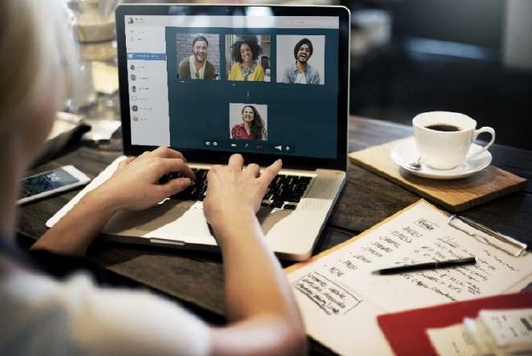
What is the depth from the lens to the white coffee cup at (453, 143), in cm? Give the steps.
Edges: (413, 138), (495, 138)
Actual span across the line of sight ≈ 16.9 cm
Span in the image = 495 − 413 = 82 px
Focal length ≈ 550 px
Depth = focal length × actual span / span in the image = 550 × 16.9 / 82 = 113.4 cm
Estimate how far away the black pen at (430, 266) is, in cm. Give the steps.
Edges: (371, 273), (475, 260)
Actual span across the line of sight ≈ 16.2 cm
Span in the image = √((475 − 371)² + (273 − 260)²) = 105 px
Depth = focal length × actual span / span in the image = 550 × 16.2 / 105 = 84.9 cm
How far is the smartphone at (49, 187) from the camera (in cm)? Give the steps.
Edges: (17, 201), (90, 178)
Actual span across the line of sight ≈ 17.0 cm
Span in the image = √((90 − 17)² + (201 − 178)²) = 77 px
Depth = focal length × actual span / span in the image = 550 × 17.0 / 77 = 121.4 cm
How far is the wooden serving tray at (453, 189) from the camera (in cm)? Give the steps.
Edges: (348, 156), (526, 183)
Actual span across the line of sight ≈ 36.5 cm
Span in the image = √((526 − 348)² + (183 − 156)²) = 180 px
Depth = focal length × actual span / span in the image = 550 × 36.5 / 180 = 111.5 cm
